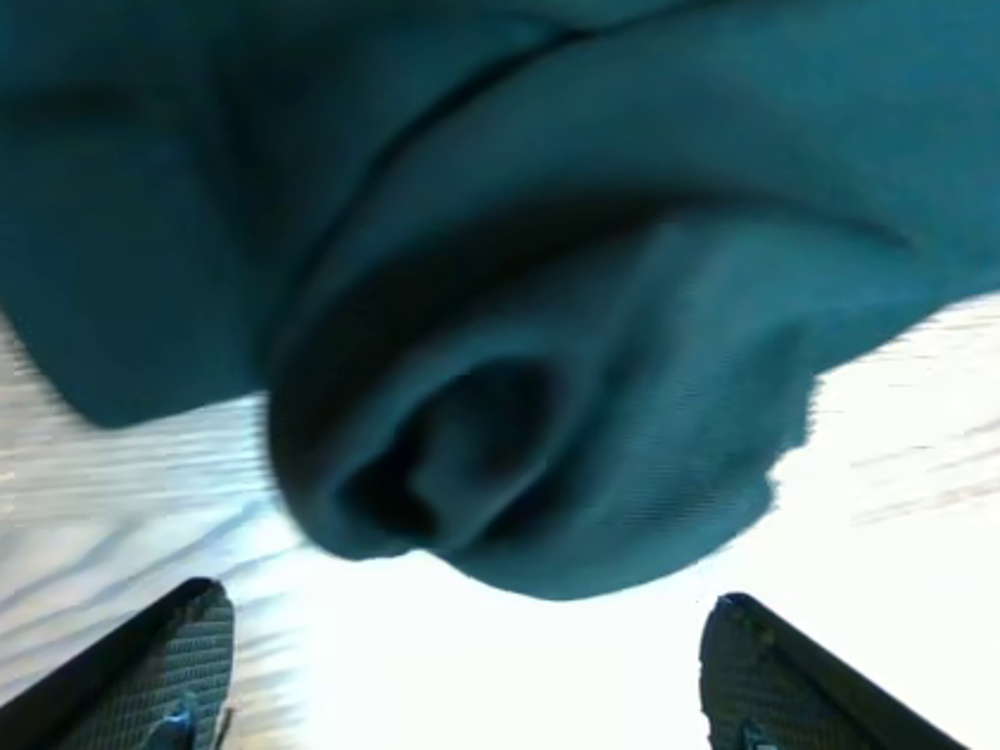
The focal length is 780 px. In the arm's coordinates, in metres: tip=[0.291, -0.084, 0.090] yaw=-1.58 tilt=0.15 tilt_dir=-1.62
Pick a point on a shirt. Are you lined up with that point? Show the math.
Shirt: at (519, 416)
Spot straight below the gripper: (409, 313)
Offset right in the picture ≈ 0.026 m
Offset up in the picture ≈ -0.026 m
Picture right, in the arm's axes = (cos(yaw), sin(yaw)) = (cos(-1.58), sin(-1.58)) = (-0.009, -1.000)
Picture up, in the arm's axes = (-sin(yaw), cos(yaw)) = (1.000, -0.009)
Move = offset right * picture right + offset up * picture up = 0.026 * (-0.009, -1.000) + (-0.026) * (1.000, -0.009) = (-0.026, -0.026) m
Goal = tip + move = (0.291, -0.084) + (-0.026, -0.026) = (0.265, -0.110) m
Length of the move = sqrt((-0.026)^2 + (-0.026)^2) = 0.037 m
Lined up (within 0.02 m)? 0.037 >= 0.02, so no
